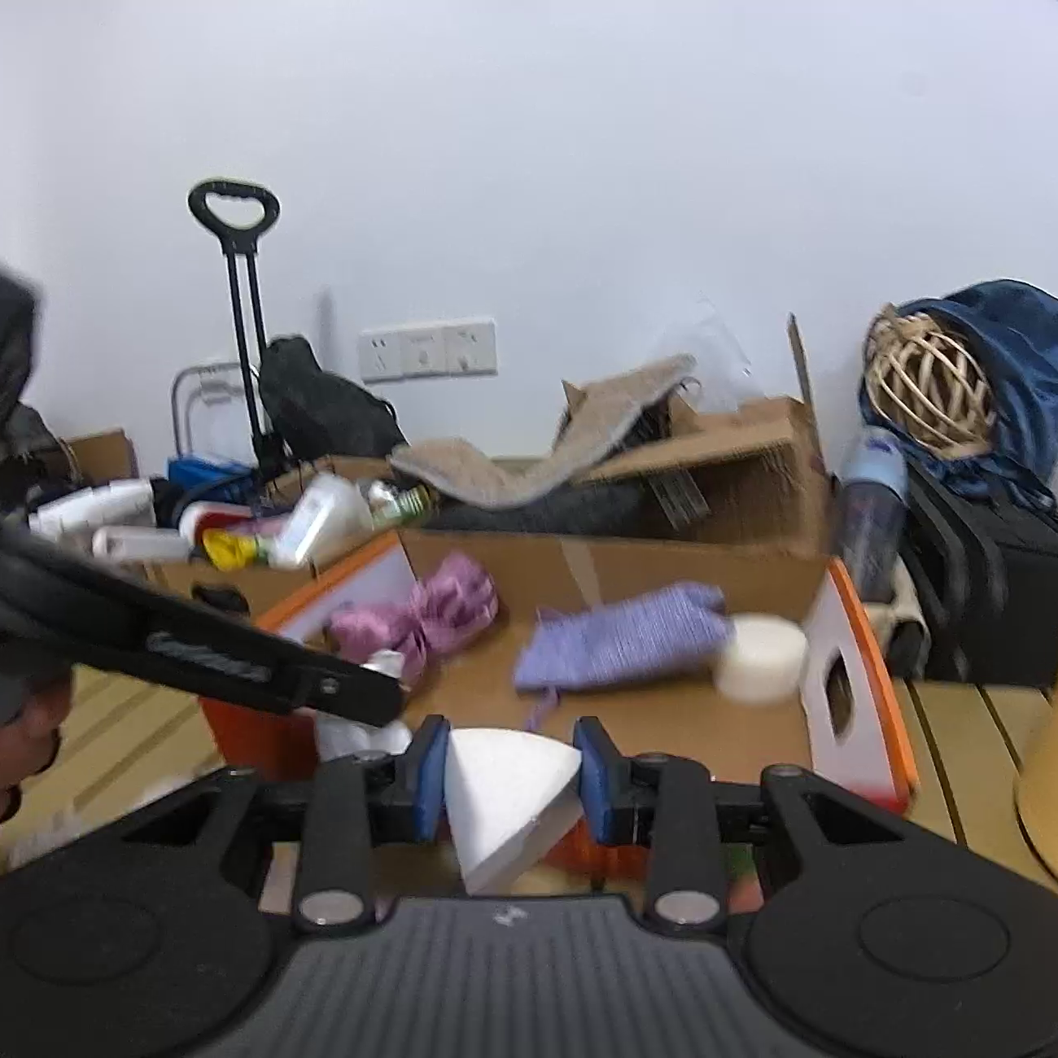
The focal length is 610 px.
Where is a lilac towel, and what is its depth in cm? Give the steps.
Location: (657, 633)
Endpoints: (515, 668), (720, 610)
Size in the image = √((720 − 515)² + (668 − 610)²) = 213 px
True size ≈ 13.0 cm
Depth = focal length × true size ÷ size in the image = 610 × 13.0 ÷ 213 = 37.2 cm
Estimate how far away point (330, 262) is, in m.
0.94
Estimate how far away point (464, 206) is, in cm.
83.6
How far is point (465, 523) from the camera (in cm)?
50.3
